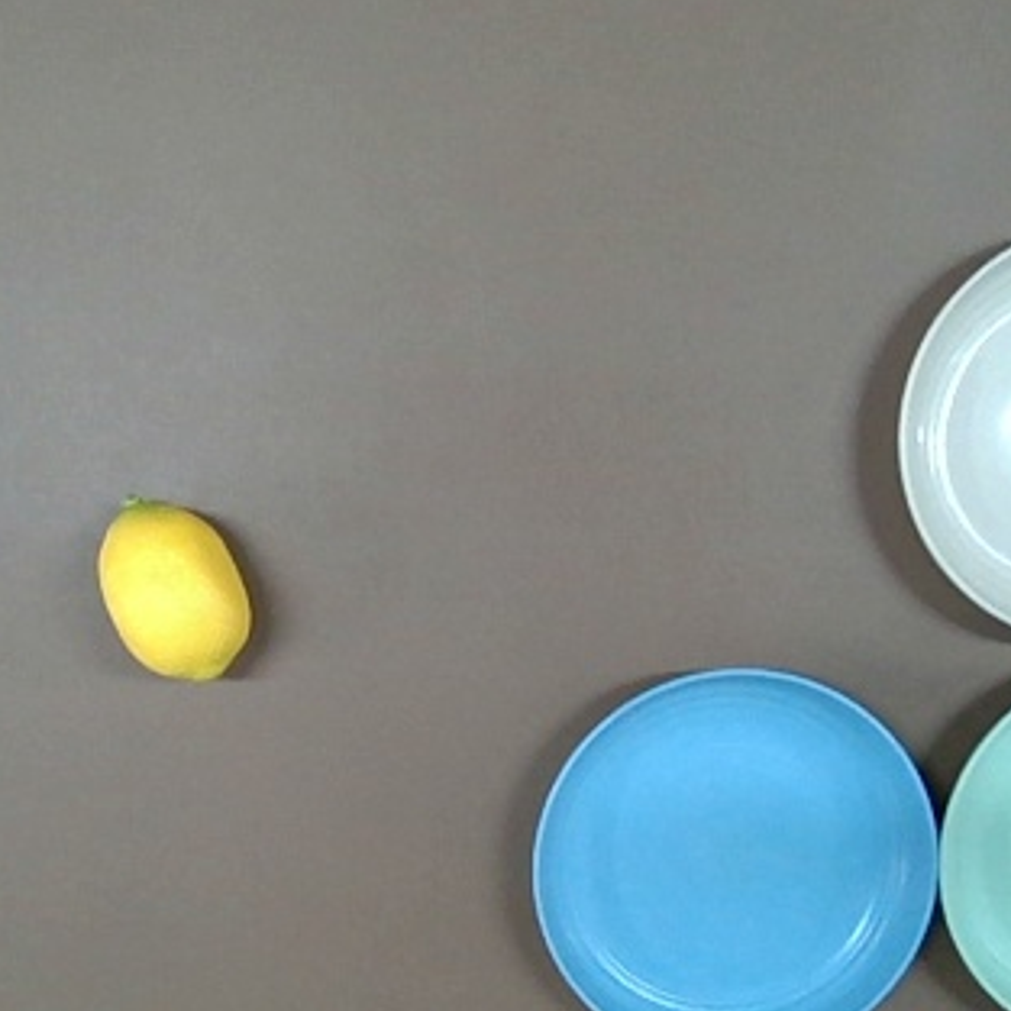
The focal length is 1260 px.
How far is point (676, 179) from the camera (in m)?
0.595
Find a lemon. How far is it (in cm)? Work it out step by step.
Position in the image: (176, 589)
Opposite edges: (127, 499), (217, 678)
Size in the image = sqrt((217 - 127)**2 + (678 - 499)**2) = 200 px
Actual size ~ 9.4 cm
Distance from the camera = focal length * actual size / size in the image = 1260 * 9.4 / 200 = 59.2 cm
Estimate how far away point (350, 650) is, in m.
0.621
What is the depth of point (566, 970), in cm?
61.3
